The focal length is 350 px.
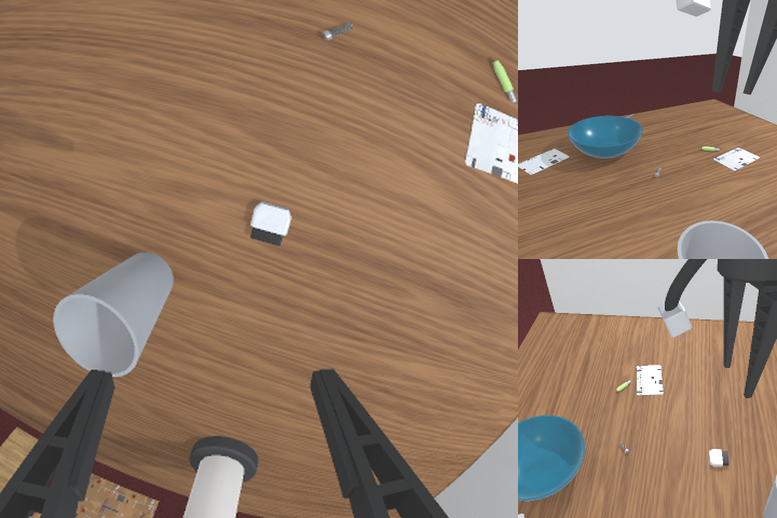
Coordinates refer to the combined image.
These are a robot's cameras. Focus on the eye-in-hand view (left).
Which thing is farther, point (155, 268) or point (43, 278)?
point (43, 278)

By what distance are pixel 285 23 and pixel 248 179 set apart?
0.429 ft

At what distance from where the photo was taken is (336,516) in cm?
45.5

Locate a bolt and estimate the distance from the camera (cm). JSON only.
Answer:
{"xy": [337, 30], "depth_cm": 21.9}

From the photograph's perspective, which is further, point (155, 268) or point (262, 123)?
point (155, 268)

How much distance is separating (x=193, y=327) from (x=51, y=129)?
0.789 ft

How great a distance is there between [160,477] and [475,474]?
0.558 meters

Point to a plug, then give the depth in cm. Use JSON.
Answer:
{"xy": [269, 223], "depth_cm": 27.8}

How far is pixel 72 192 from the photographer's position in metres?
0.294

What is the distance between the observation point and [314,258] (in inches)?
11.62

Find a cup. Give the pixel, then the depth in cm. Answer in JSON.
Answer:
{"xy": [101, 328], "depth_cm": 26.7}

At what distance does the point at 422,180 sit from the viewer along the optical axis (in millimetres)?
260

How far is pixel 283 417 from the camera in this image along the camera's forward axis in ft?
1.216

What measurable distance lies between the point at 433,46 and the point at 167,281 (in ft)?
0.991

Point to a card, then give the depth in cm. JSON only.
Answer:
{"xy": [506, 147], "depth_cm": 23.8}

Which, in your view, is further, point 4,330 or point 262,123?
point 4,330

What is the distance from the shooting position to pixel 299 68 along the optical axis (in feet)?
0.781

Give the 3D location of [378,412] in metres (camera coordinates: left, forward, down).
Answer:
(-0.138, 0.355, 0.173)

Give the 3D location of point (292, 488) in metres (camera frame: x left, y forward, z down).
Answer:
(-0.057, 0.429, 0.332)

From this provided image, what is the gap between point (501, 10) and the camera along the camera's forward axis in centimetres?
19.3

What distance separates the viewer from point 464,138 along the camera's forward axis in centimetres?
24.2
